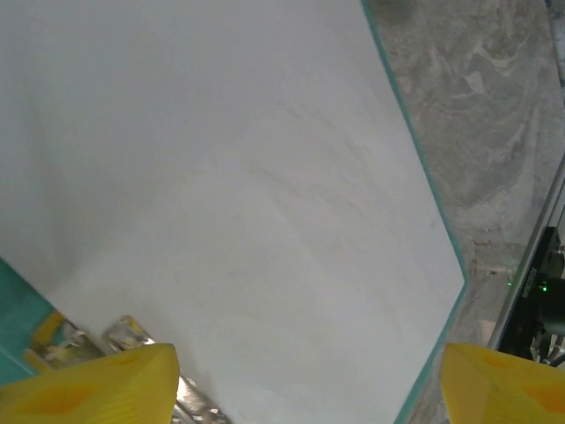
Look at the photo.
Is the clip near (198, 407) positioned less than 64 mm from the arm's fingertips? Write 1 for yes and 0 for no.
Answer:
0
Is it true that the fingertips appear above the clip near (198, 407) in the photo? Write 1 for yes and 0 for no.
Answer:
1
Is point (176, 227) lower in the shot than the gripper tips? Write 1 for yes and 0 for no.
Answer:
0
